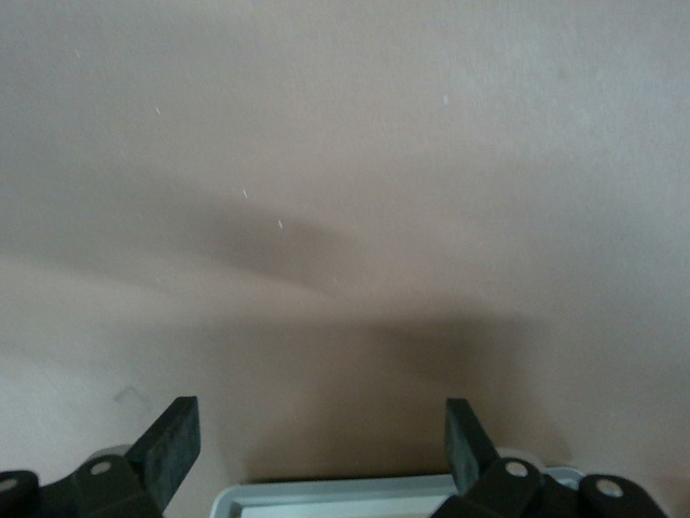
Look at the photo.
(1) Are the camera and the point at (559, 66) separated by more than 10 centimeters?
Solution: yes
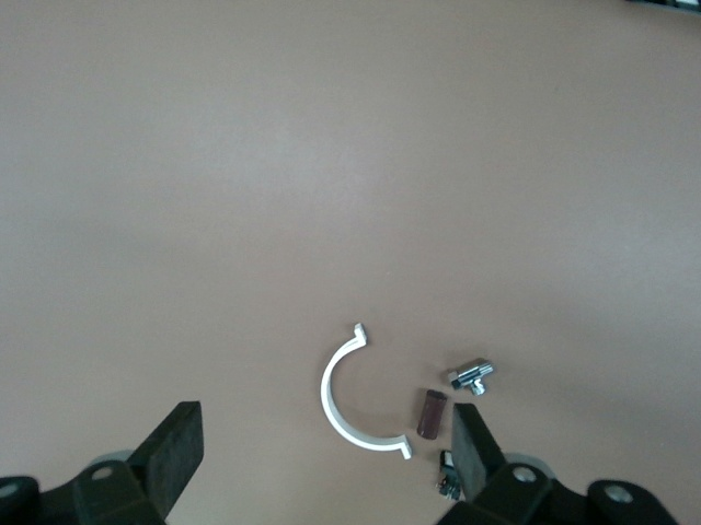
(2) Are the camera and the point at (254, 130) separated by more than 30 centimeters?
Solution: yes
